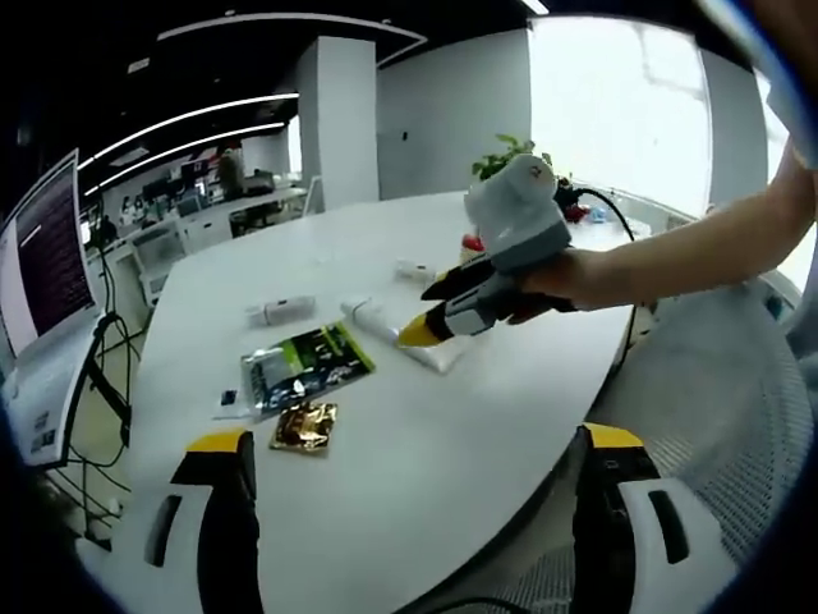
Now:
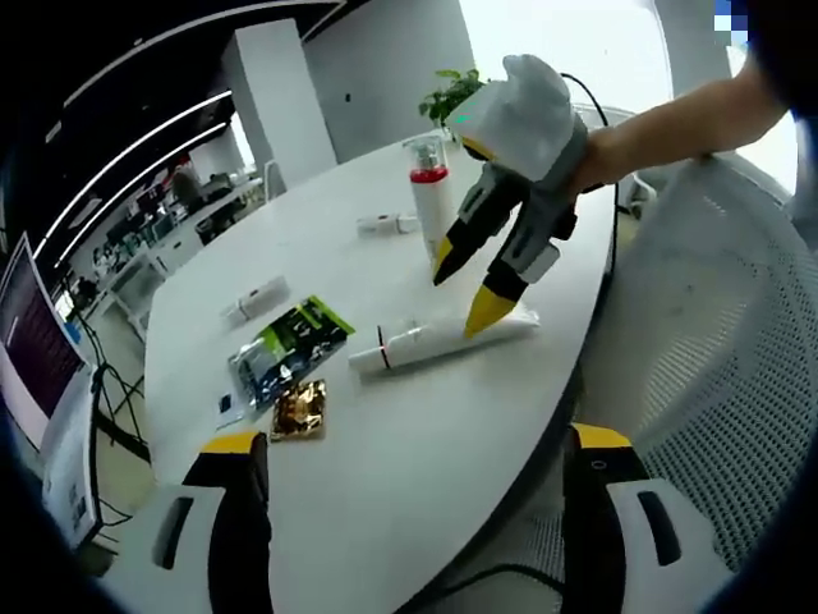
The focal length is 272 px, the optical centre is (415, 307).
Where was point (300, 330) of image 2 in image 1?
[322, 352]
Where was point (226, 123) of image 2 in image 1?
[284, 124]
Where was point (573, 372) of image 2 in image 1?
[567, 448]
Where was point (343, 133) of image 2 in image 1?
[391, 170]
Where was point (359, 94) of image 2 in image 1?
[416, 135]
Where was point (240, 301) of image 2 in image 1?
[266, 305]
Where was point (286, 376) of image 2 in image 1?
[299, 391]
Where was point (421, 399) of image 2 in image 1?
[427, 445]
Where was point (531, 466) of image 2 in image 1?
[515, 522]
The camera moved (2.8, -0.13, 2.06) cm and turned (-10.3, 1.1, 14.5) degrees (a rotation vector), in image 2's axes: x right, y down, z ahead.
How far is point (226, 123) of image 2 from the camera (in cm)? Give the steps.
Same point in image 1: (284, 124)
Lens distortion: too large to triangulate
Depth ≈ 354.8 cm
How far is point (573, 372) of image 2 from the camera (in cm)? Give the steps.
Same point in image 1: (567, 448)
Lens distortion: too large to triangulate
Depth ≈ 20.7 cm
